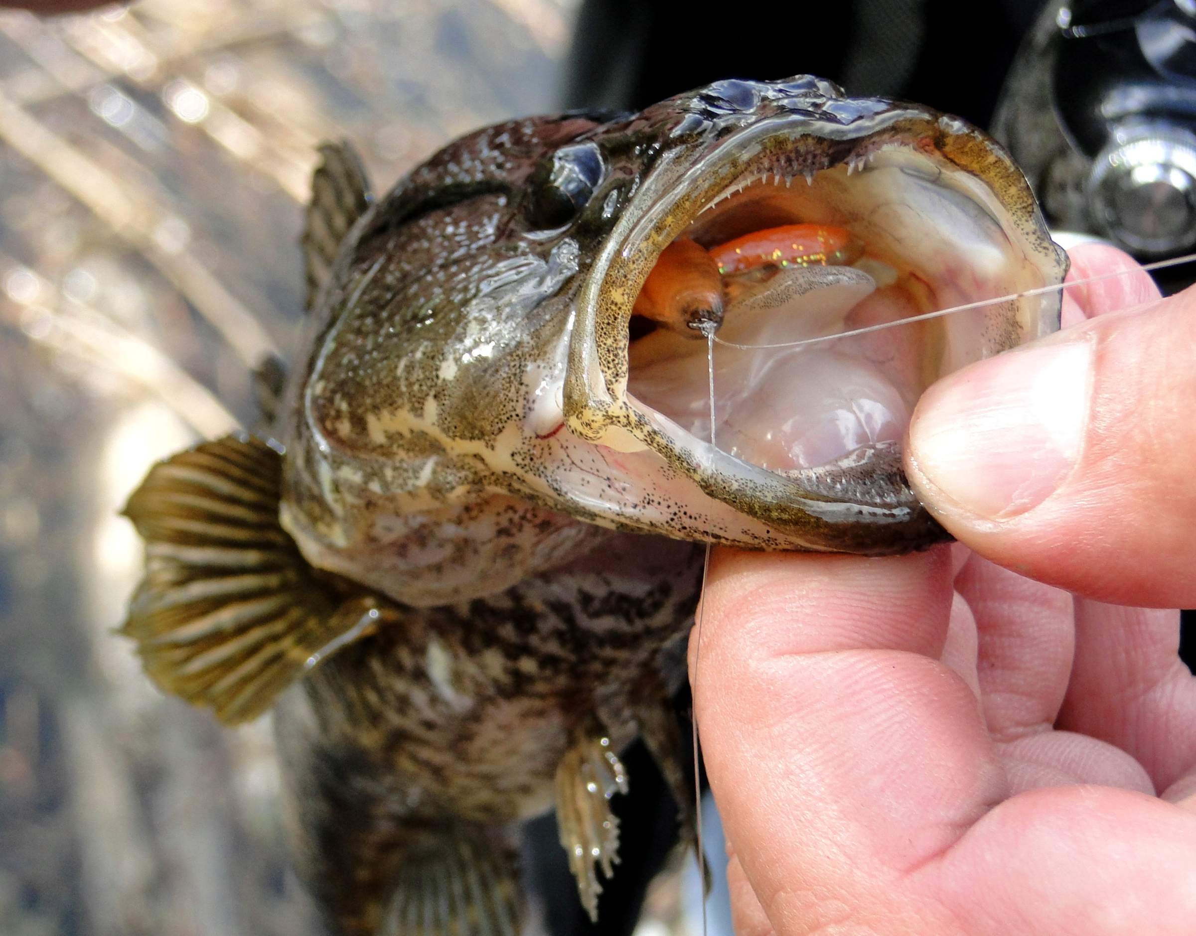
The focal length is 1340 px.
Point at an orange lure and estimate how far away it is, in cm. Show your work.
Pixel: (703, 271)
Edge pixels: (632, 310), (847, 231)
Size in the image = √((847 - 632)² + (310 - 231)²) = 229 px
Real size ≈ 2.3 cm
Depth = focal length × real size / size in the image = 1340 × 2.3 / 229 = 13.5 cm
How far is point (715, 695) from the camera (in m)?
0.133
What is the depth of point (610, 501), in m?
0.133
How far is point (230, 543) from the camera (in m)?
0.195
